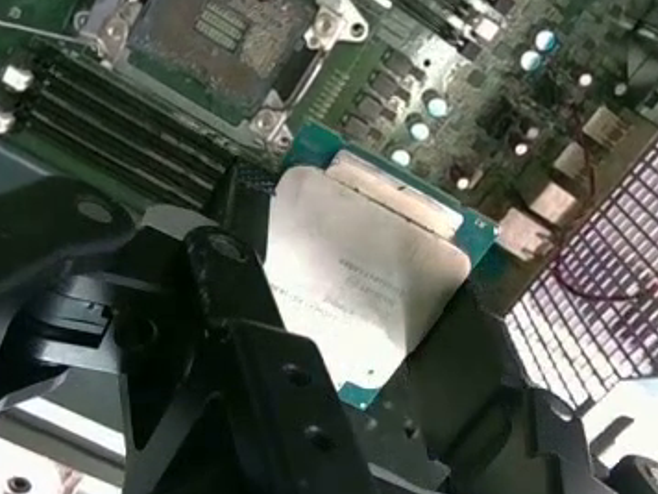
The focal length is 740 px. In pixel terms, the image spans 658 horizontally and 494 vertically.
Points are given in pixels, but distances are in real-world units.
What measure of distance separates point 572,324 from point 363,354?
14.7 centimetres

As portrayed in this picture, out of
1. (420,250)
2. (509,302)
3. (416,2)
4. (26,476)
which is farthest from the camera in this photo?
(26,476)

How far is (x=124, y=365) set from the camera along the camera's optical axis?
0.357 feet

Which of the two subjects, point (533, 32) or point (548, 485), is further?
point (533, 32)

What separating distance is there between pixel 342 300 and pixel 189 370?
0.057 metres

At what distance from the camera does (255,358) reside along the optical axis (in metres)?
0.088

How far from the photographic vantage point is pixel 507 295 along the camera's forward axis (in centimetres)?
33.0

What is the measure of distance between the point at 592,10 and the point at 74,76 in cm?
21.4

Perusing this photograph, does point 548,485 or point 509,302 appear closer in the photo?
point 548,485

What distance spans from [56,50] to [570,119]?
0.715 feet

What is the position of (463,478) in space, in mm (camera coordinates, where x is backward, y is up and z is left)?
(-122, -39, -23)

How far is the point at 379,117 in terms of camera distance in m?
0.320

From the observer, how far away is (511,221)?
0.313 m

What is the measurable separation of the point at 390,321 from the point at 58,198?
75mm

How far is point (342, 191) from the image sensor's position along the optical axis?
14.2 cm

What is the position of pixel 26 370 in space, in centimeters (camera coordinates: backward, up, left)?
(-10.0, -1.7, 4.2)

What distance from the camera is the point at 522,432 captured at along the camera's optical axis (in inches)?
4.51

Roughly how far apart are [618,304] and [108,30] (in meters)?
0.220

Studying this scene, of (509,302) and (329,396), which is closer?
(329,396)

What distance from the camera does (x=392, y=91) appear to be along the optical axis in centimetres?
31.1

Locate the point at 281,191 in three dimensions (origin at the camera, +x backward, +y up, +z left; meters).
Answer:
(-0.142, 0.010, 0.009)

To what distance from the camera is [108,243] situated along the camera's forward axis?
0.339ft

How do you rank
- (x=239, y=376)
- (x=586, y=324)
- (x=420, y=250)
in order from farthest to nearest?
(x=586, y=324) > (x=420, y=250) > (x=239, y=376)
